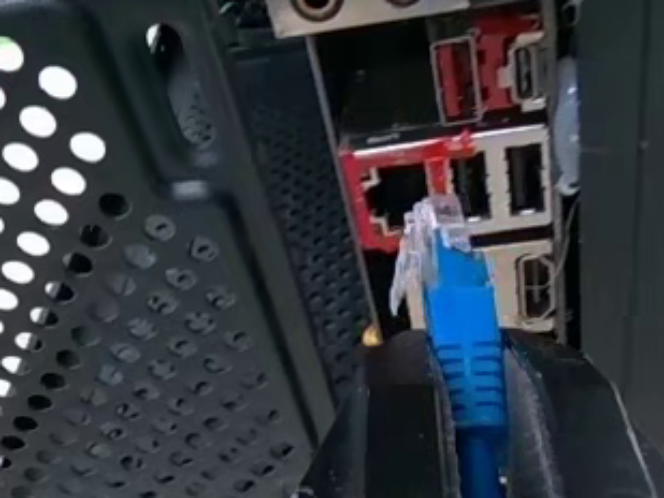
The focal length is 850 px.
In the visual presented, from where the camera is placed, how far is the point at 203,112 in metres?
0.130

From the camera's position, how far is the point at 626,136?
126 mm

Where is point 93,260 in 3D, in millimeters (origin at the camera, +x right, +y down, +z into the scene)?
(-40, 2, 144)

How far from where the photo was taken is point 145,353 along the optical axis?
160 mm

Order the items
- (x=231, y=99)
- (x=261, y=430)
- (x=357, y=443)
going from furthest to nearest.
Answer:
(x=261, y=430) > (x=231, y=99) > (x=357, y=443)

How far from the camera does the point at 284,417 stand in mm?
173

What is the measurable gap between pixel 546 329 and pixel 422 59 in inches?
2.19

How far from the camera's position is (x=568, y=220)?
138mm

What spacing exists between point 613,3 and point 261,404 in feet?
0.328

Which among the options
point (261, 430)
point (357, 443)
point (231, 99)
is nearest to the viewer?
point (357, 443)

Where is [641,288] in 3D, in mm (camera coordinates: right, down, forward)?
(53, 7, 144)

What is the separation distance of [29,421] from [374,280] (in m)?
0.080

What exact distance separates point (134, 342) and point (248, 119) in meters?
0.052

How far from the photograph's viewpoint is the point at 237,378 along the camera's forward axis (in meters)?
0.165

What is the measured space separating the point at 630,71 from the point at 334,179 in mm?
49

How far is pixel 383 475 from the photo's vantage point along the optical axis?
6.6 cm

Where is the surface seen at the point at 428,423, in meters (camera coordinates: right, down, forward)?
(0.008, 0.015, 0.072)

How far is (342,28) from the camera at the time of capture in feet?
0.393

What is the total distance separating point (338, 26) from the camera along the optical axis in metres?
0.117

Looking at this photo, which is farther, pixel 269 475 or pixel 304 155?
pixel 269 475

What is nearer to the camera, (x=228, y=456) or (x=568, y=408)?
(x=568, y=408)

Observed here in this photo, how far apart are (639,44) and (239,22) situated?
0.186 ft
